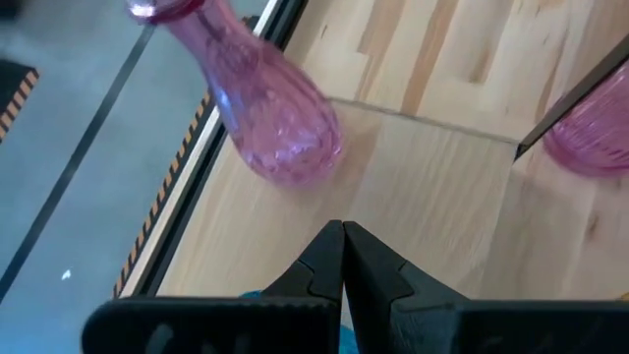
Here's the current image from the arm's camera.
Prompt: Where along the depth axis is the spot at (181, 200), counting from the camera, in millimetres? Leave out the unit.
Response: 272

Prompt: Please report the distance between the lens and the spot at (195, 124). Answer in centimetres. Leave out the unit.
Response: 136.8

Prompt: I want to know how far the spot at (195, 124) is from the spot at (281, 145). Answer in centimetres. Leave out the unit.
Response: 130.9

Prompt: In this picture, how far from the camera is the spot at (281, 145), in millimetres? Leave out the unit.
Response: 180

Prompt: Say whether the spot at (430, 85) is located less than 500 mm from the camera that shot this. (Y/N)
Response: Y

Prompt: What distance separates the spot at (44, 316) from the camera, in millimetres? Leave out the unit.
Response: 1286

